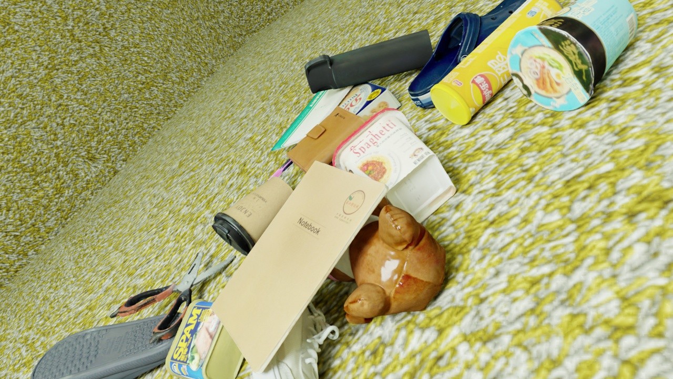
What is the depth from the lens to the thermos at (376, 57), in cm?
92.4
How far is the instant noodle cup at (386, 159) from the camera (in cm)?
61.3
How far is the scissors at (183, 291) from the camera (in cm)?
79.2
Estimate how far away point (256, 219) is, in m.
0.77
